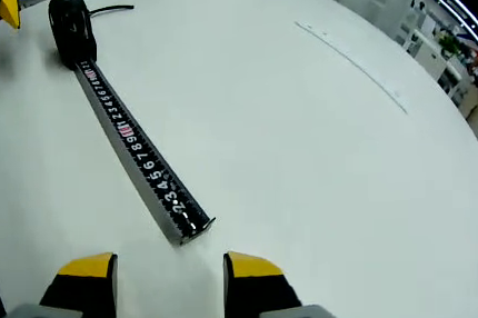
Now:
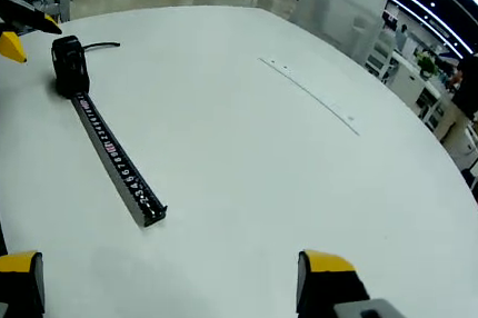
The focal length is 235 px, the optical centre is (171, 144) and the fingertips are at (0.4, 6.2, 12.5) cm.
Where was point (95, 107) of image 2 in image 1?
[104, 77]
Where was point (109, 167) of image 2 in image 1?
[124, 156]
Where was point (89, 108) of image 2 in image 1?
[96, 79]
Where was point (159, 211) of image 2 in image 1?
[203, 224]
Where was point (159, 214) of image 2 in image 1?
[202, 227]
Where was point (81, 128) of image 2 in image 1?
[87, 105]
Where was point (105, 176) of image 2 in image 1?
[118, 166]
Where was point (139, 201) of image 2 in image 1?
[171, 209]
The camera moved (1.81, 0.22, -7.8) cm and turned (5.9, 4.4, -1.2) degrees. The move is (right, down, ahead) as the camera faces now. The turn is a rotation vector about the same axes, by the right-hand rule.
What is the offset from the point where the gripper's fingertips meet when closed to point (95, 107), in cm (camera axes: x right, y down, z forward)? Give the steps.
In image 1: (104, 77)
Lens distortion: small
Corrected for the turn = (104, 77) rotated by (-5.9, -4.4, 1.2) degrees = (87, 100)
Disparity in x = 87 − 95 = -8 px, too small to triangulate
Depth ≈ 32.3 cm
Right of the camera ≈ -11.0 cm
Down from the camera ≈ -5.3 cm
From the fingertips = (right, down, depth) − fingertips = (-11.0, -5.3, 32.3) − (0.4, 6.2, 12.5) = (-11.4, -11.5, 19.8) cm
Between the fingers? no
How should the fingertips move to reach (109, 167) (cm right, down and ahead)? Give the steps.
In image 1: (124, 156)
Lens distortion: small
Corrected for the turn = (124, 156) rotated by (-5.9, -4.4, 1.2) degrees = (104, 180)
Disparity in y = 180 − 167 = 13 px
Pixels from centre = 180 − 144 = 36 px
Depth = (focal length × move down − pixels from centre × move ahead) ÷ disparity = (235 × 0.22 − 36 × (-7.8)) ÷ 13 = (51.7 − (-280.8)) ÷ 13 = 332.5 ÷ 13 = 25.6 cm
Right of the camera ≈ -6.9 cm
Down from the camera ≈ 2.6 cm
From the fingertips = (right, down, depth) − fingertips = (-6.9, 2.6, 25.6) − (0.4, 6.2, 12.5) = (-7.3, -3.6, 13.1) cm
Between the fingers? no
